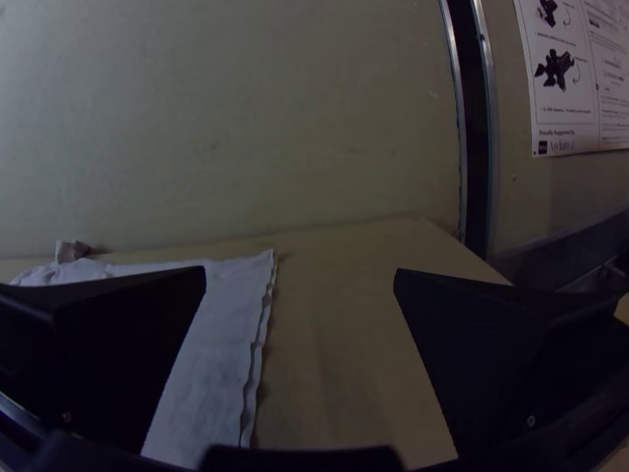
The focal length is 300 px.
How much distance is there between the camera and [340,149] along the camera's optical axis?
54.0 cm

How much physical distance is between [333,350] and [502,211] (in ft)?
1.85

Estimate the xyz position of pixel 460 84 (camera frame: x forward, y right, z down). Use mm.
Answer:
(500, 303, -297)

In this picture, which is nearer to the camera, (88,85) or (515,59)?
(88,85)

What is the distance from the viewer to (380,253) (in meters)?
0.45

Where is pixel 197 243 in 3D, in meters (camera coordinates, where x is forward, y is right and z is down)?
(0.562, -0.229, 0.018)

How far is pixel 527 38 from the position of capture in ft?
1.49

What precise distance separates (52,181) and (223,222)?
0.46 meters

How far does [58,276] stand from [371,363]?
0.58 metres

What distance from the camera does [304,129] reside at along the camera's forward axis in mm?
523

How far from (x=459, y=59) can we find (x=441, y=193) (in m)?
0.29

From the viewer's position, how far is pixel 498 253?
25.47 inches

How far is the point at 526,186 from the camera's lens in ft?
1.95

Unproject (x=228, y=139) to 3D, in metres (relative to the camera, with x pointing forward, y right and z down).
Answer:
(0.517, -0.159, -0.176)

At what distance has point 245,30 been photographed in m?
0.45

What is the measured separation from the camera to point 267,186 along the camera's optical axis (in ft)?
1.82

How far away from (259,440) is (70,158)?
67.2 centimetres

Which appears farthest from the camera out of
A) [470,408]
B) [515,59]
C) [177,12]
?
[515,59]

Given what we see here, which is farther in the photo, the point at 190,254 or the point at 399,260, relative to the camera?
the point at 190,254

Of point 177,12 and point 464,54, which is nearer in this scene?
point 177,12

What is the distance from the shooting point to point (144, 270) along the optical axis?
457mm

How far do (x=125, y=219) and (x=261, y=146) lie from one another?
33.9 centimetres

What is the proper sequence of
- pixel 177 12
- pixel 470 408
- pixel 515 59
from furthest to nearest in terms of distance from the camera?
1. pixel 515 59
2. pixel 177 12
3. pixel 470 408
